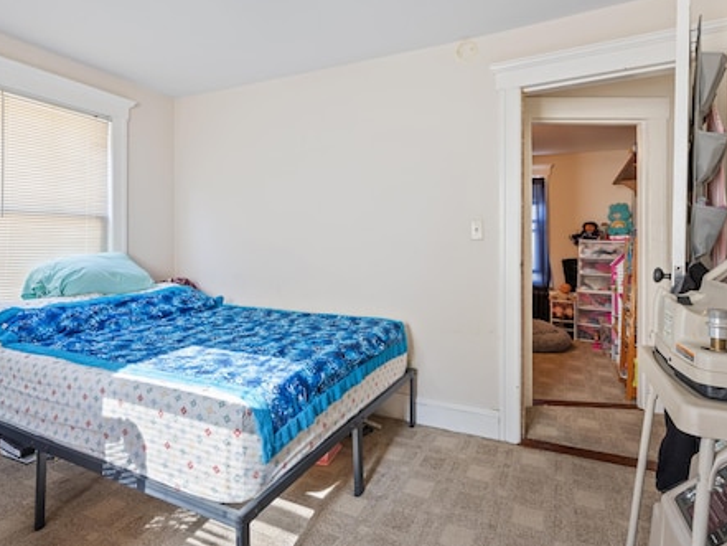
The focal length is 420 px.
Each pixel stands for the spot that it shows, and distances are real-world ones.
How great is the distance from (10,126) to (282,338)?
2.21 metres

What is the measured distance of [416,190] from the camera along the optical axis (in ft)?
8.87

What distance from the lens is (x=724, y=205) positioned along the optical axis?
5.32ft

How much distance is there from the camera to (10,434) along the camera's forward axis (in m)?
1.79

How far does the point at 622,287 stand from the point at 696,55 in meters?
2.68

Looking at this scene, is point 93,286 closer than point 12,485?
No

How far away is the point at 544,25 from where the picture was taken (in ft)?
7.83

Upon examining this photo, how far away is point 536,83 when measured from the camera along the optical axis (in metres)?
2.36

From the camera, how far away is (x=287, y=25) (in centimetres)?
235

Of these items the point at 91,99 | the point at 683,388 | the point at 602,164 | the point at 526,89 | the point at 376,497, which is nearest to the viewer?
the point at 683,388

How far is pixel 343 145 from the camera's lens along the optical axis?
2889 mm

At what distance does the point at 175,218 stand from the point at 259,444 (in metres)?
2.87

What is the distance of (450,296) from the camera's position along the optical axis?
105 inches

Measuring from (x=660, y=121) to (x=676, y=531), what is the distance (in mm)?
2735

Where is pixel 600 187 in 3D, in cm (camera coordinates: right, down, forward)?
(322, -118, 578)

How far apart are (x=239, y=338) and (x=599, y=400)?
266 centimetres

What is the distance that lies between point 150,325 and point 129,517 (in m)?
1.04

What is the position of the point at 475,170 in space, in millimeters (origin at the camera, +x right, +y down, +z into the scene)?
(675, -625, 2543)

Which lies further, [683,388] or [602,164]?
[602,164]

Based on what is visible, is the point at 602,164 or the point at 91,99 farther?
the point at 602,164

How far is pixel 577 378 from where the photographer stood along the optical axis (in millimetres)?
3683

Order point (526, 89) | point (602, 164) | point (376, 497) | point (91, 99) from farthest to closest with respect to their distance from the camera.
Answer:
point (602, 164) → point (91, 99) → point (526, 89) → point (376, 497)

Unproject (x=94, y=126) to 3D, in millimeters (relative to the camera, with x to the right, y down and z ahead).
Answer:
(-1995, -1091, 2987)
